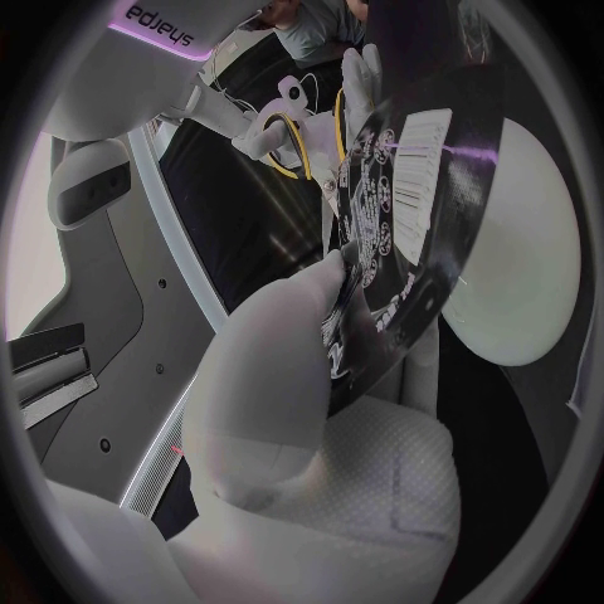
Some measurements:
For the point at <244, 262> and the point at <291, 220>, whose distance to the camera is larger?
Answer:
point at <244, 262>
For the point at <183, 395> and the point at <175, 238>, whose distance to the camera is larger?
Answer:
point at <175, 238>
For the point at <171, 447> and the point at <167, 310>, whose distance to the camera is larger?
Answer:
point at <167, 310>
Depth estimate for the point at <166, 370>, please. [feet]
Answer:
3.7
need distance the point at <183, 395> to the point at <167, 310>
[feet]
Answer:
2.0
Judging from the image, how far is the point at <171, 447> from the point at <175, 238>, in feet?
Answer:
5.0
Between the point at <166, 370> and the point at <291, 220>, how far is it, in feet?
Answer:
4.8
